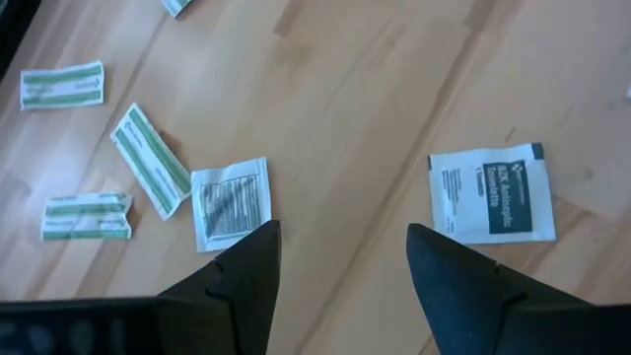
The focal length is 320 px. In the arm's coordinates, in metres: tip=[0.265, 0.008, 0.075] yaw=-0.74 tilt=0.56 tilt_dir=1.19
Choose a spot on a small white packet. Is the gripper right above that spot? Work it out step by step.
Small white packet: at (489, 182)
Where the gripper would land: (366, 236)
Error right in the picture ≈ 0.066 m
Error up in the picture ≈ 0.027 m
Picture right, in the arm's axes = (cos(yaw), sin(yaw)) = (cos(-0.74), sin(-0.74)) = (0.738, -0.674)
Picture up, in the arm's axes = (-sin(yaw), cos(yaw)) = (0.674, 0.738)
Move = error right × picture right + error up × picture up = 0.066 × (0.738, -0.674) + 0.027 × (0.674, 0.738) = (0.067, -0.025) m
Target = tip + move = (0.265, 0.008) + (0.067, -0.025) = (0.332, -0.017) m
Length of the move = √(0.067² + (-0.025)²) = 0.072 m
Lined up (within 0.02 m)? 0.072 ≥ 0.02, so no
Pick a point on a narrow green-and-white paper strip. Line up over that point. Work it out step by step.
Narrow green-and-white paper strip: at (163, 177)
Where the gripper would land: (366, 236)
Error right in the picture ≈ -0.140 m
Error up in the picture ≈ 0.041 m
Picture right, in the arm's axes = (cos(yaw), sin(yaw)) = (cos(-0.74), sin(-0.74)) = (0.738, -0.674)
Picture up, in the arm's axes = (-sin(yaw), cos(yaw)) = (0.674, 0.738)
Move = error right × picture right + error up × picture up = -0.140 × (0.738, -0.674) + 0.041 × (0.674, 0.738) = (-0.076, 0.125) m
Target = tip + move = (0.265, 0.008) + (-0.076, 0.125) = (0.189, 0.133) m
Length of the move = √((-0.076)² + 0.125²) = 0.146 m
Lined up already (within 0.02 m)? 0.146 ≥ 0.02, so no
